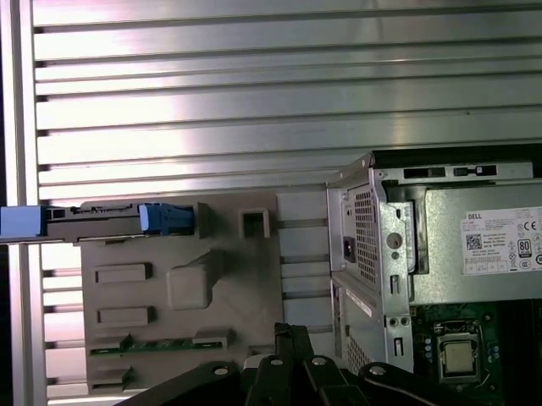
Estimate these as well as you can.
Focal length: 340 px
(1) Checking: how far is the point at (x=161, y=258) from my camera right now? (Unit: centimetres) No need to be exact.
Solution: 37 cm.
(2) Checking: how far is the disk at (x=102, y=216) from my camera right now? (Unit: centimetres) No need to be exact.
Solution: 22 cm.
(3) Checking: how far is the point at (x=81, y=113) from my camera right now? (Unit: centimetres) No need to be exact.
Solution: 38 cm.
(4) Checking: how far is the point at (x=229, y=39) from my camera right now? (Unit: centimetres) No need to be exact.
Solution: 38 cm.
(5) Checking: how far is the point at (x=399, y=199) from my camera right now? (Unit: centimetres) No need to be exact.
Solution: 21 cm.
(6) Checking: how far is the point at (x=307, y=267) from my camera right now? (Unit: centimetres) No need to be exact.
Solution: 37 cm.
